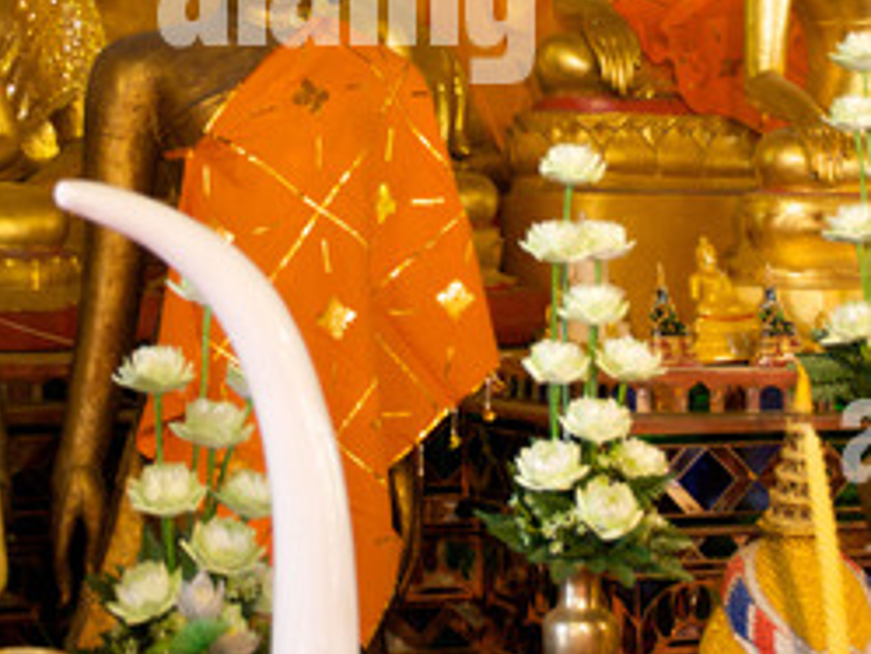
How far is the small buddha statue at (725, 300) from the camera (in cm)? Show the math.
Edges: (708, 239), (708, 365)
Physical span ≈ 13.6 cm
Apparent span = 365 - 239 = 126 px
Focal length ≈ 2470 px
Distance = focal length * physical span / apparent span = 2470 * 13.6 / 126 = 266.6 cm
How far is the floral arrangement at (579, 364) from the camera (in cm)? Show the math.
Edges: (560, 142), (626, 586)
Physical span ≈ 37.5 cm
Apparent span = sqrt((626 - 560)^2 + (586 - 142)^2) = 449 px
Distance = focal length * physical span / apparent span = 2470 * 37.5 / 449 = 206.3 cm
